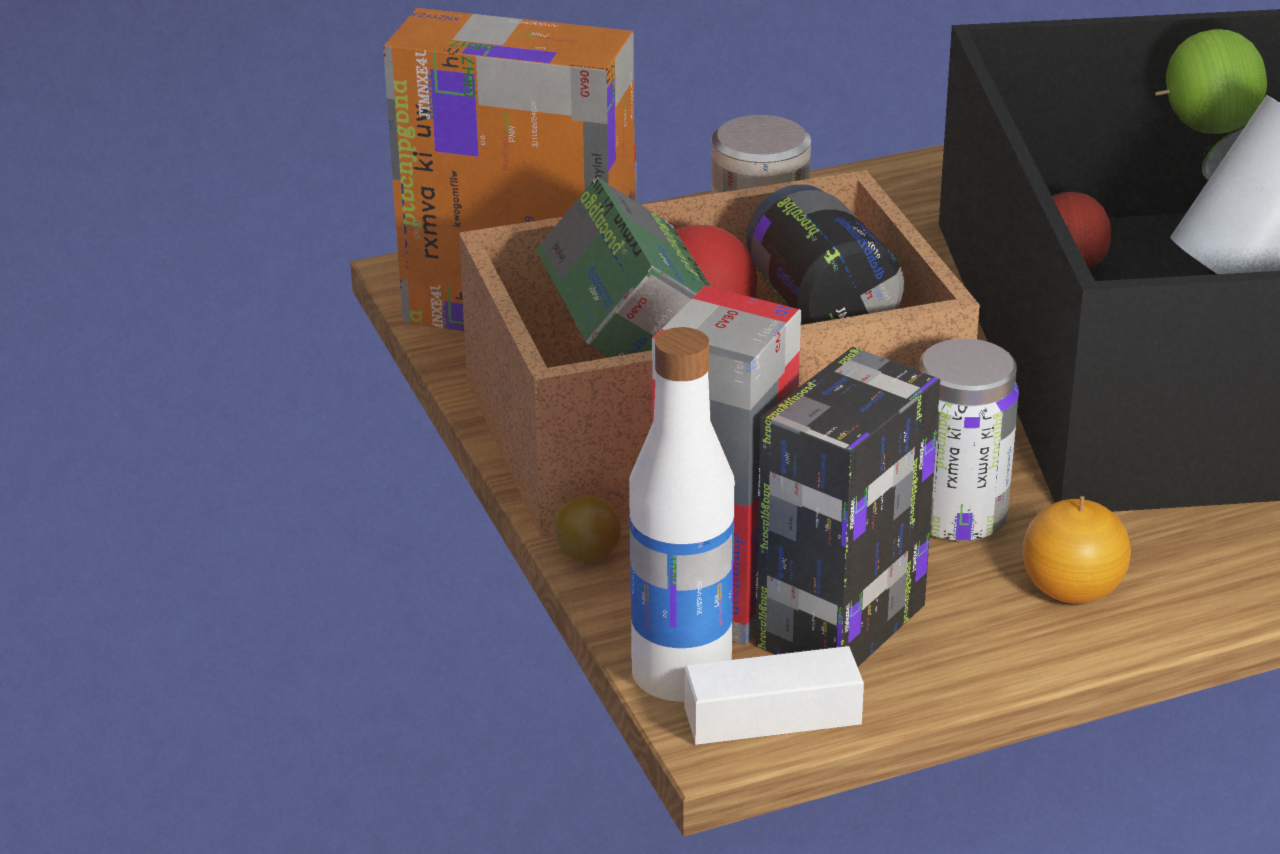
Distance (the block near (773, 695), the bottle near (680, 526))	0.1 meters.
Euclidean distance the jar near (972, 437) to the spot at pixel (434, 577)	1.6 meters.
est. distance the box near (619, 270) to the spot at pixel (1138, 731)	1.4 meters.
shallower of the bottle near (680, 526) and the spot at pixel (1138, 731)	The bottle near (680, 526).
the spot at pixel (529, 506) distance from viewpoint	1.6 meters.
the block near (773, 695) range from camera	1.4 meters.
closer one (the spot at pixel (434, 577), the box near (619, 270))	The box near (619, 270).
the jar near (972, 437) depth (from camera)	1.5 meters.
